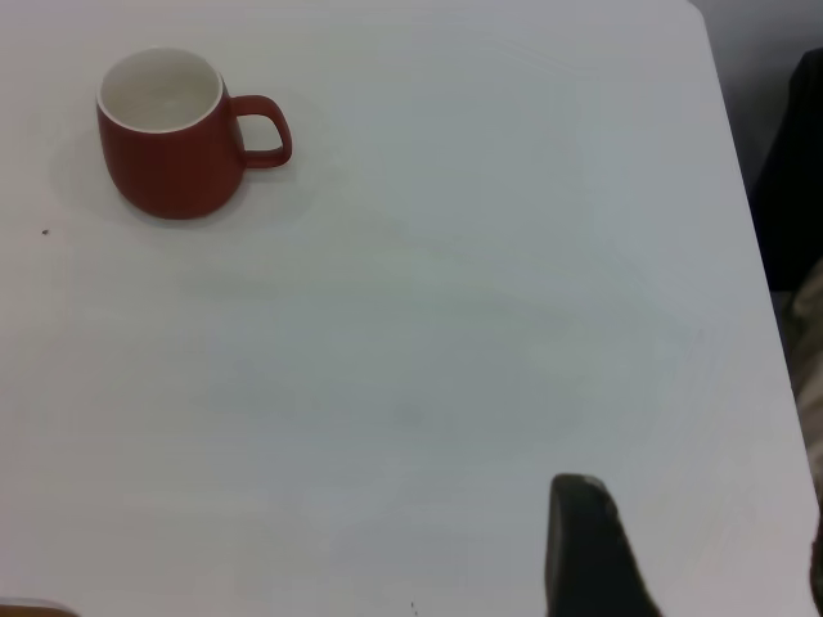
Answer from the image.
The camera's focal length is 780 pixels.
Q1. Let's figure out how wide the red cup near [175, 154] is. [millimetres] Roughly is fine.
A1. 94

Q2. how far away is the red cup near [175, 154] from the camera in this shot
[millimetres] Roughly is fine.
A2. 479

